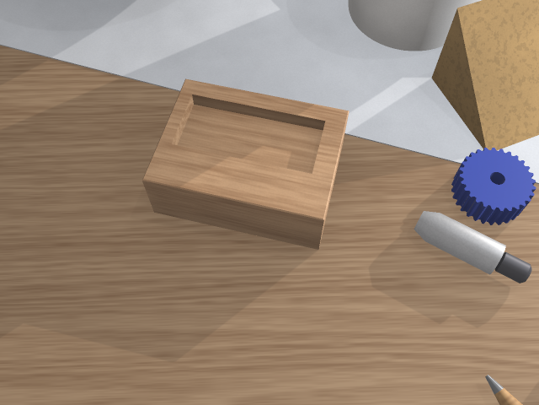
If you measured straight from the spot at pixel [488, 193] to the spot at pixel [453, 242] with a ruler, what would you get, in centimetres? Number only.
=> 3.1
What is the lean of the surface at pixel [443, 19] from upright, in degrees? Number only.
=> 6
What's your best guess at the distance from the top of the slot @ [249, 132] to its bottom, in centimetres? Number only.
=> 0.8
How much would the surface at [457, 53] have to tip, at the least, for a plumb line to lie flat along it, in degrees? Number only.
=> 0
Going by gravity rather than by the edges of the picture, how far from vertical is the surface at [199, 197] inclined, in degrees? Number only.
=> 1
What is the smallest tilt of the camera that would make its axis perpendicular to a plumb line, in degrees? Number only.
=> 60
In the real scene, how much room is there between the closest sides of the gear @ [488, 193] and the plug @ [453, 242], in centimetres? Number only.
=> 1.0
